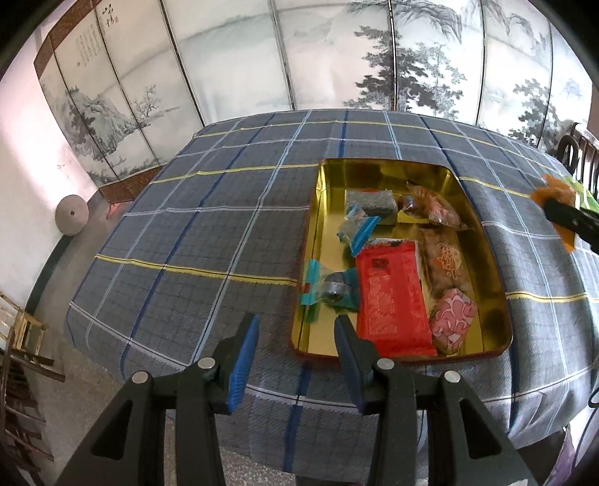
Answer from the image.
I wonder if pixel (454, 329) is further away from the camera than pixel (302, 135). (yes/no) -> No
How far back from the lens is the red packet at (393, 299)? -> Depth: 167 mm.
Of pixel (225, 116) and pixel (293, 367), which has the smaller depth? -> Pixel (293, 367) is the nearer one.
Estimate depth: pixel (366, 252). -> 201 mm from the camera.
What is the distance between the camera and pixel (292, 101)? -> Roughly 933 mm from the viewpoint.
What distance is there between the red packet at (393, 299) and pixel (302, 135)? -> Best guess: 408 mm.
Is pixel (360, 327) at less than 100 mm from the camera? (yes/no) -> No
